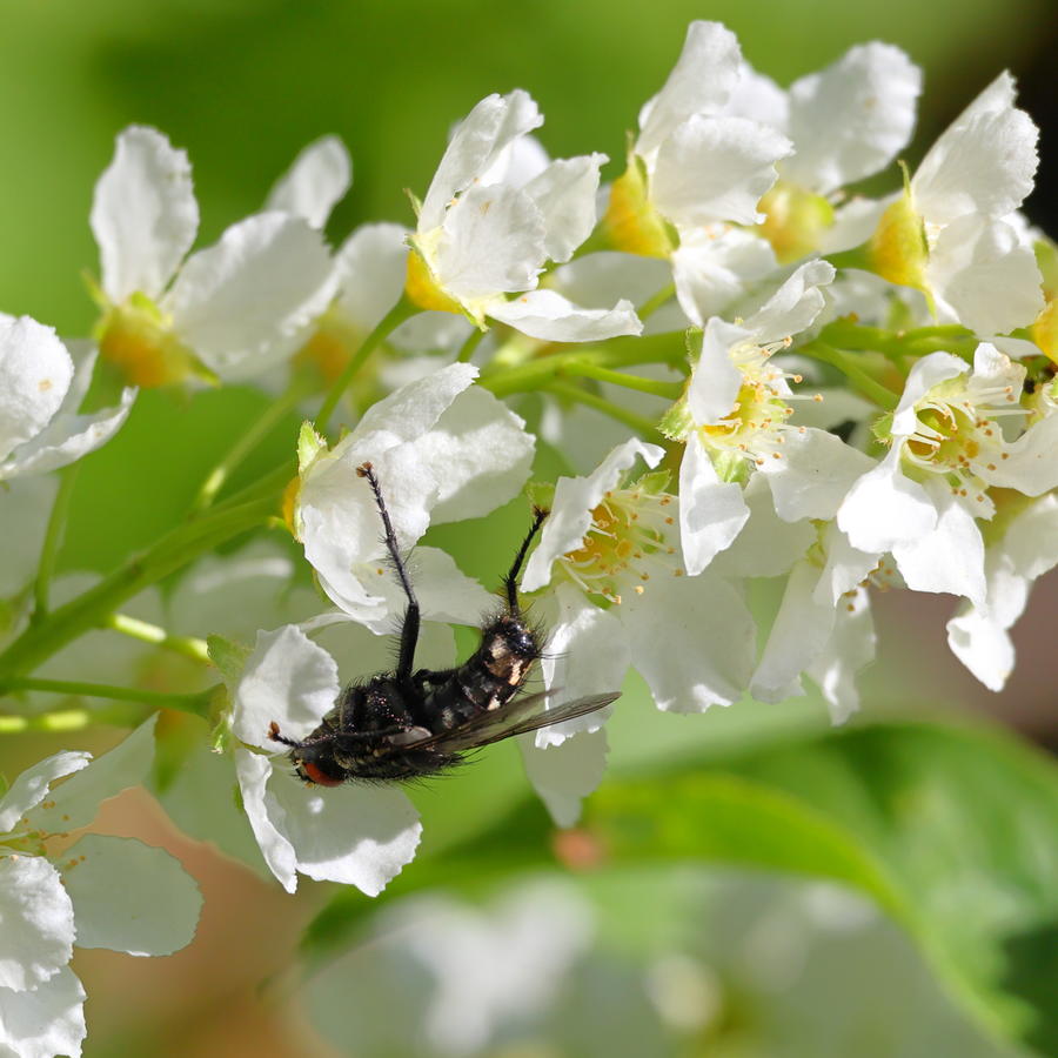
- what depth is the white flower with yellow center at column 625, row 618 at
A rough figure will do.
- 0.07 m
- How far is the white flower with yellow center at column 625, row 618 away from the white petal at column 144, row 214? A rough figure will do.
- 0.02 m
